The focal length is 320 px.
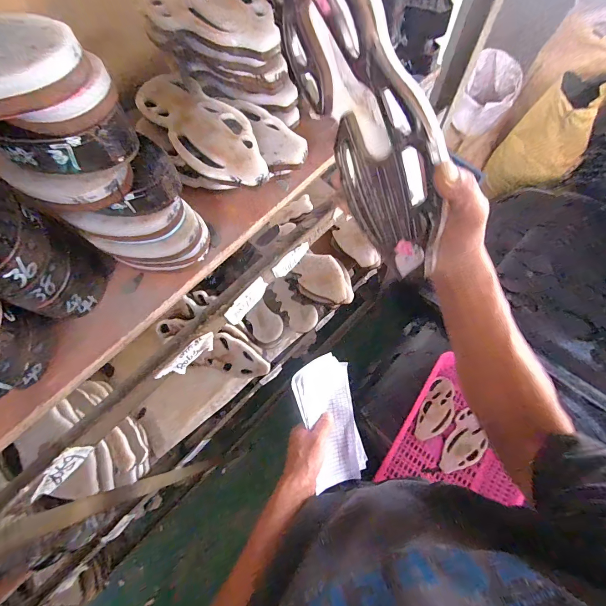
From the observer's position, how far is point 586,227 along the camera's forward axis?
1278 mm

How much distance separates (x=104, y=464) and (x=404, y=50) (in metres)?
0.885

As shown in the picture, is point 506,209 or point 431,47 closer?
point 431,47

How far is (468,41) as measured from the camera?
1.474 ft

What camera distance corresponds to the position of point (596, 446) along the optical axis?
307mm

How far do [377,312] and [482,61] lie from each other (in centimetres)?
136.9

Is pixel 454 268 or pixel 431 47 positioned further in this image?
pixel 431 47

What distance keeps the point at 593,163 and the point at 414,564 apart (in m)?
1.566

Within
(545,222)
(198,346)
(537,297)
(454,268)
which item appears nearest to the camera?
(454,268)

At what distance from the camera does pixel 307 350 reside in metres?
1.304

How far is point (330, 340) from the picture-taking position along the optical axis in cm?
132.4

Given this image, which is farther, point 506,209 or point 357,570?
point 506,209

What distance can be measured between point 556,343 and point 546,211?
605 mm

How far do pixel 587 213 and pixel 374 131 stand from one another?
145.9 cm

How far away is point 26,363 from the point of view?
36.9cm

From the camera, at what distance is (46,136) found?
24.3 centimetres

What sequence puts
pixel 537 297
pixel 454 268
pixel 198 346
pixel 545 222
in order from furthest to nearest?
pixel 545 222, pixel 537 297, pixel 198 346, pixel 454 268

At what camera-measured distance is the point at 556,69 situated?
52.12 inches

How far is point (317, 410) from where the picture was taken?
0.555m

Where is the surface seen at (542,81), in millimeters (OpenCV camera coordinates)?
(1120, -1035, 1422)

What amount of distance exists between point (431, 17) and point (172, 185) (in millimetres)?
446

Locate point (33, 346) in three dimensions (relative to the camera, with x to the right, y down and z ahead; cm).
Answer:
(-30.9, 4.9, 38.1)

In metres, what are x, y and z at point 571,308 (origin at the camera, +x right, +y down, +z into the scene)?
(0.959, 0.020, 1.111)
